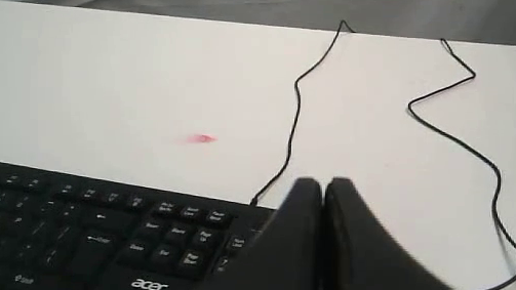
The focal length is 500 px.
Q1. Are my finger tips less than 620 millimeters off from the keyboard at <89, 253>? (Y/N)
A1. Y

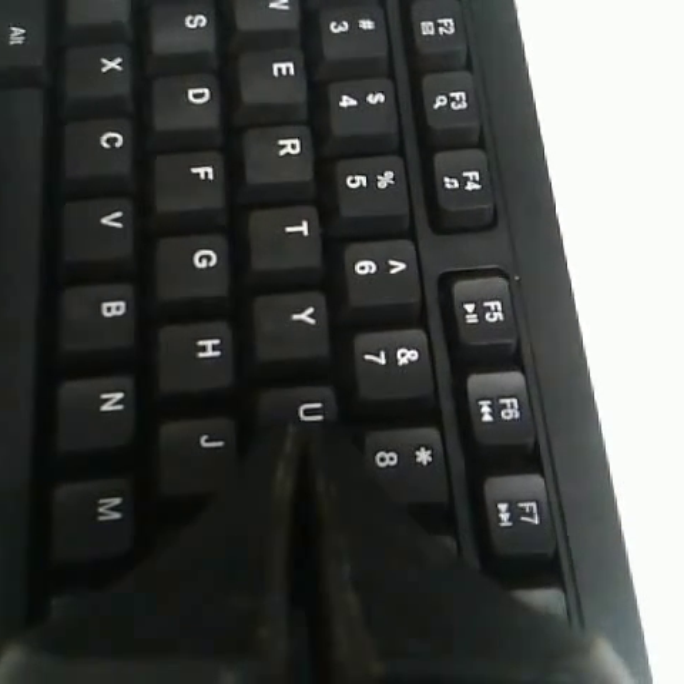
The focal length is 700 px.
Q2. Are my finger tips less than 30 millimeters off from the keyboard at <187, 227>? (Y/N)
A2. N

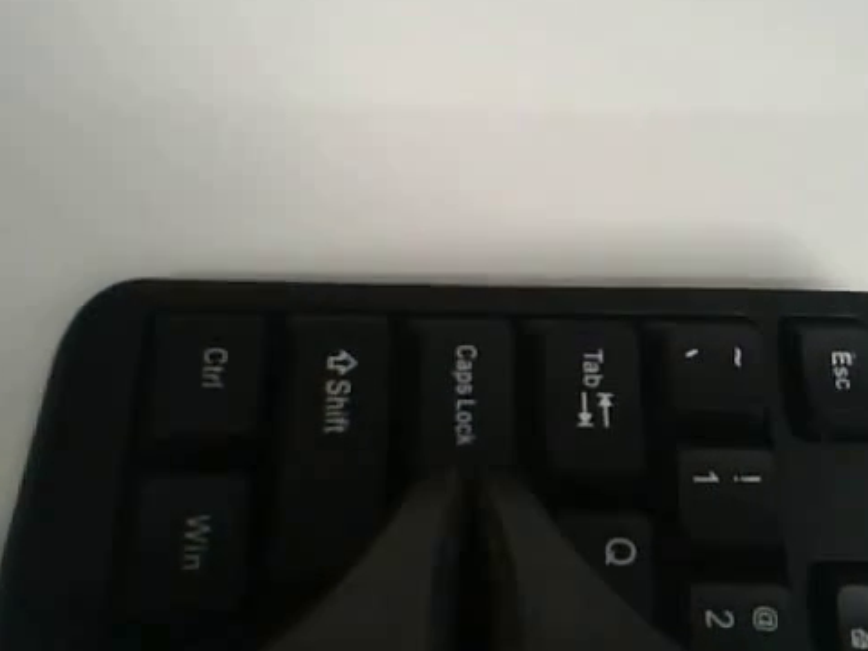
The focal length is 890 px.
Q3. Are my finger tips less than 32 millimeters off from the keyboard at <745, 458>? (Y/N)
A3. N

